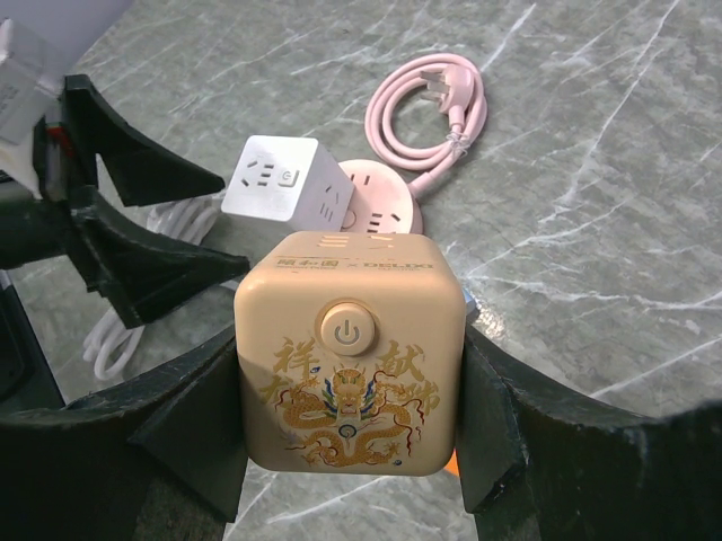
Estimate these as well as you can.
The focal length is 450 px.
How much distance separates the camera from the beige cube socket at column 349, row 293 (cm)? Roughly 10.3 centimeters from the viewpoint.
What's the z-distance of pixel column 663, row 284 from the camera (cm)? 27.1 centimeters or so.
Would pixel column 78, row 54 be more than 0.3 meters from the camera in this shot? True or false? true
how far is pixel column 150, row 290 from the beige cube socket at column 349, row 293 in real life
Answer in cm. My estimate is 21.8 centimeters.
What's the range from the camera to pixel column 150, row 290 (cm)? Depth: 27.6 centimeters.
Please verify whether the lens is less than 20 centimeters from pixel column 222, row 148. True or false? false
